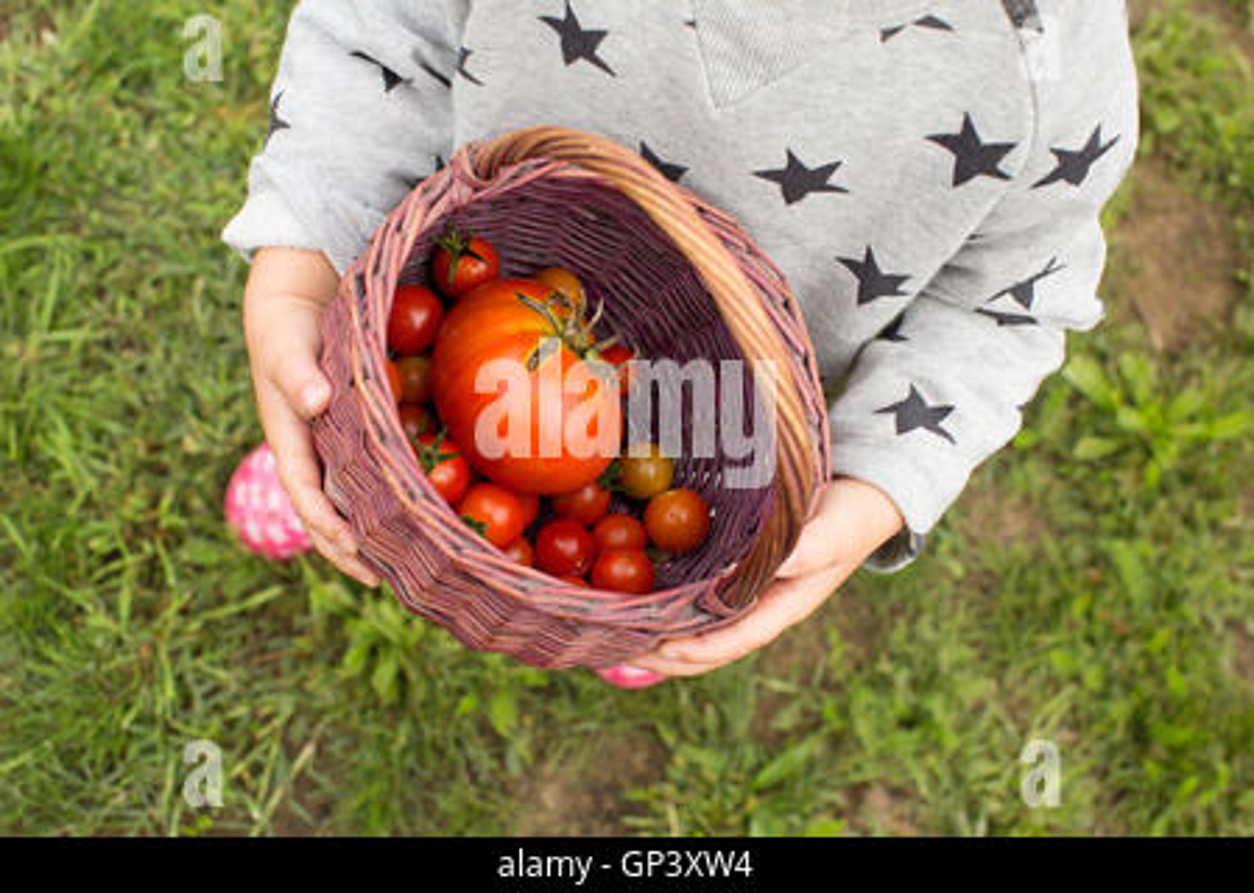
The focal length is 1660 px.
**Looking at the large red tomato at (526, 389), how wide is it? (in m) Number only.**
0.096

**Please tell me the depth of the basket handle as seen from the camera. (in m) Number only.**
0.645

